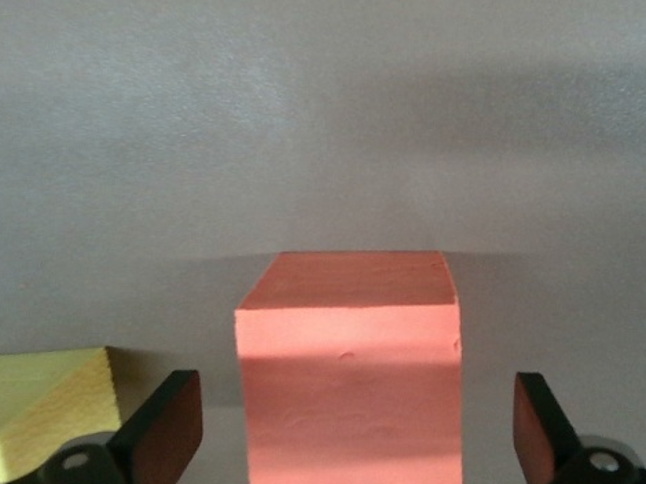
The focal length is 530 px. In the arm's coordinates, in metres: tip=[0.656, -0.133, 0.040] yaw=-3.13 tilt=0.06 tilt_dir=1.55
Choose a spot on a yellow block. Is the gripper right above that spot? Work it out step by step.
Yellow block: pixel (15, 407)
Spot straight below the gripper: (357, 402)
Gap right in the image ≈ -0.110 m
Gap up in the image ≈ -0.003 m
Image right, in the arm's axes = (cos(yaw), sin(yaw)) = (cos(-3.13), sin(-3.13)) = (-1.000, -0.012)
Image up, in the arm's axes = (-sin(yaw), cos(yaw)) = (0.012, -1.000)
Move = gap right × image right + gap up × image up = -0.110 × (-1.000, -0.012) + (-0.003) × (0.012, -1.000) = (0.110, 0.004) m
New position = tip + move = (0.656, -0.133) + (0.110, 0.004) = (0.766, -0.129) m
Length of the move = √(0.110² + 0.004²) = 0.110 m
Lined up (within 0.02 m)? 0.110 ≥ 0.02, so no
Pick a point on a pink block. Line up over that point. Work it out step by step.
Pink block: pixel (348, 336)
Spot straight below the gripper: (357, 402)
Gap right in the image ≈ -0.001 m
Gap up in the image ≈ 0.028 m
Image right, in the arm's axes = (cos(yaw), sin(yaw)) = (cos(-3.13), sin(-3.13)) = (-1.000, -0.012)
Image up, in the arm's axes = (-sin(yaw), cos(yaw)) = (0.012, -1.000)
Move = gap right × image right + gap up × image up = -0.001 × (-1.000, -0.012) + 0.028 × (0.012, -1.000) = (0.001, -0.028) m
New position = tip + move = (0.656, -0.133) + (0.001, -0.028) = (0.657, -0.161) m
Length of the move = √(0.001² + (-0.028)²) = 0.028 m
Already lined up (within 0.02 m)? 0.028 ≥ 0.02, so no
